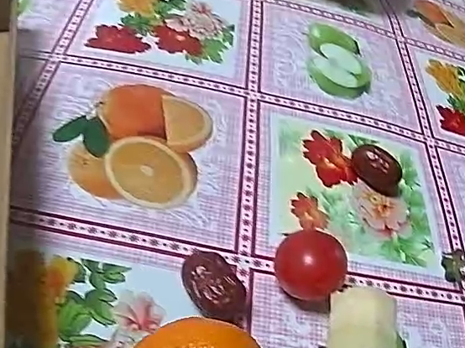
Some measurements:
[request] Tracing a straight line with your finger from the leaf at (x=94, y=136) toward the cherry tomato at (x=308, y=261), do you move left or right?
A) right B) left
[reply] A)
[request] Counting the leaf at (x=94, y=136) and the cherry tomato at (x=308, y=261), how many lie further left in the image than the cherry tomato at (x=308, y=261): one or none?
A) none B) one
[reply] B)
